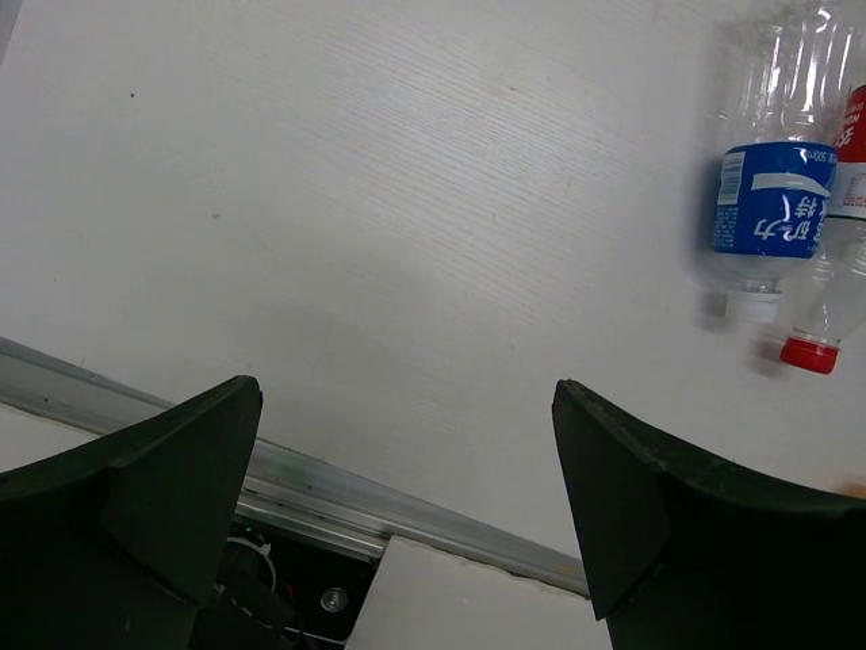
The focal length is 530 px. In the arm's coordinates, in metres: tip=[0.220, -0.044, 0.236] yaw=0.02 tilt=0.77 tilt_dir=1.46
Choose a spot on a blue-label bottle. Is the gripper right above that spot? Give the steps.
Blue-label bottle: pixel (770, 205)
Where the gripper would land: (376, 313)
Gap right in the picture ≈ 0.239 m
Gap up in the picture ≈ 0.072 m
Picture right, in the arm's axes = (cos(yaw), sin(yaw)) = (cos(0.02), sin(0.02)) = (1.000, 0.020)
Picture up, in the arm's axes = (-sin(yaw), cos(yaw)) = (-0.020, 1.000)
Move = gap right * picture right + gap up * picture up = 0.239 * (1.000, 0.020) + 0.072 * (-0.020, 1.000) = (0.238, 0.077) m
New position = tip + move = (0.220, -0.044) + (0.238, 0.077) = (0.458, 0.033) m
Distance to move = sqrt(0.238^2 + 0.077^2) = 0.250 m
Lined up (within 0.02 m)? 0.250 >= 0.02, so no
